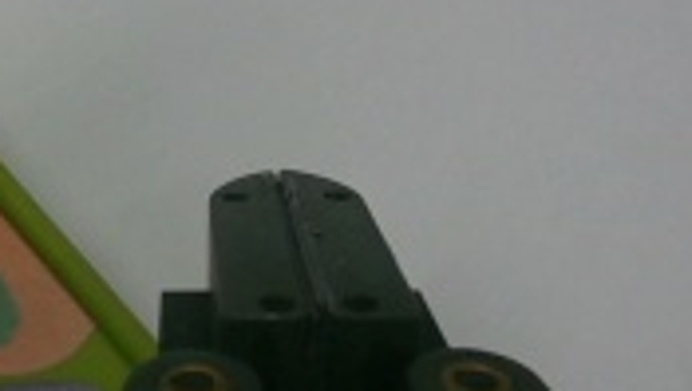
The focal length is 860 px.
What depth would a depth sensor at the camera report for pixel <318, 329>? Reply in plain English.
Looks like 7.5 centimetres.
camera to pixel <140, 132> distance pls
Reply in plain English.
Estimated at 16.4 centimetres.
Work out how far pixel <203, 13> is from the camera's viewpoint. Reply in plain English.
Roughly 18.1 centimetres.
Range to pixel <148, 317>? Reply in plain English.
Its depth is about 14.5 centimetres.
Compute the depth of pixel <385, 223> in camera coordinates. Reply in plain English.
Maybe 16.1 centimetres.
